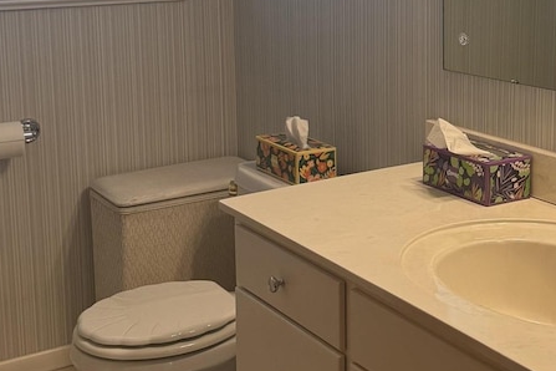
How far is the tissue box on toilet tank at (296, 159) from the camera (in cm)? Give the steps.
Edge pixels: (256, 159), (336, 159)
Real size ≈ 21.8 cm
Apparent size = 336 − 256 = 80 px
Focal length ≈ 970 px
Distance = focal length × real size / apparent size = 970 × 21.8 / 80 = 264.3 cm
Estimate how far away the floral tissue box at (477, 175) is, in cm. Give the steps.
Edge pixels: (422, 172), (531, 181)
Real size ≈ 22.9 cm
Apparent size = √((531 − 422)² + (181 − 172)²) = 109 px
Distance = focal length × real size / apparent size = 970 × 22.9 / 109 = 203.8 cm
